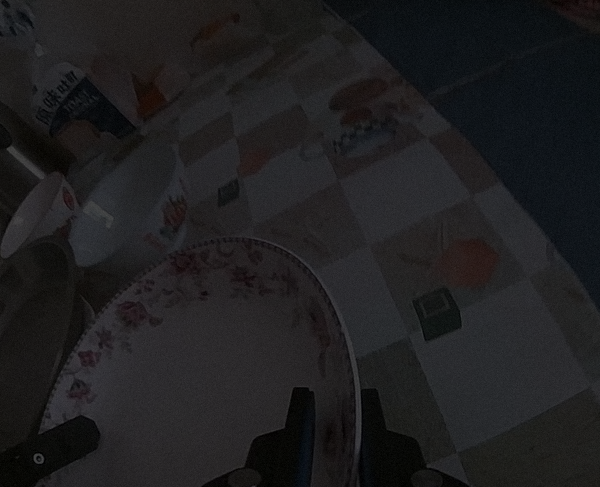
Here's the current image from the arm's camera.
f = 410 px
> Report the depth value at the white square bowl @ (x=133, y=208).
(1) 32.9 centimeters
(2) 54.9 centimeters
(1)
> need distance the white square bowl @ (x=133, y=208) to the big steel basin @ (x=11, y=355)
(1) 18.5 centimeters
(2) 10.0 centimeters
(1)
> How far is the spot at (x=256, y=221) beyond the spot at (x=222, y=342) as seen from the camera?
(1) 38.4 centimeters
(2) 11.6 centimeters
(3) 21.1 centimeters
(2)
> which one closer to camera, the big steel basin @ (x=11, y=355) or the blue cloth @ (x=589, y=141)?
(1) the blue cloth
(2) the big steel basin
(1)
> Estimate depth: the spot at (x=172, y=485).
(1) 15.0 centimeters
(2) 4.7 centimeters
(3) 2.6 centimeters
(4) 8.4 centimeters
(1)
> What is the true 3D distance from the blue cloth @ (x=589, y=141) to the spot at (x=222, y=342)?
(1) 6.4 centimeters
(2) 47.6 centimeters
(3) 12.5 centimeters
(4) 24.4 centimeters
(4)
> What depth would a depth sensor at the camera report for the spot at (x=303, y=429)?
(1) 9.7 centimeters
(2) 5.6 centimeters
(1)
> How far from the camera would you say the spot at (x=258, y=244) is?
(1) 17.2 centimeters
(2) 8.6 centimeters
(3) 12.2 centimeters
(1)
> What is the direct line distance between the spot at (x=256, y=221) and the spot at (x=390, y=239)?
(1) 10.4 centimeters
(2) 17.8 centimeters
(1)
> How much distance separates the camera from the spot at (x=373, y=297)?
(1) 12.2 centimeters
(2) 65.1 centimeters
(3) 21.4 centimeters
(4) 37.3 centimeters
(3)
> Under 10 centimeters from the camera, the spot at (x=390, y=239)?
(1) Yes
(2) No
(2)
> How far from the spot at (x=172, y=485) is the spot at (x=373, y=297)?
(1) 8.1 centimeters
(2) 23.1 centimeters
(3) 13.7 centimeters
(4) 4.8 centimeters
(3)
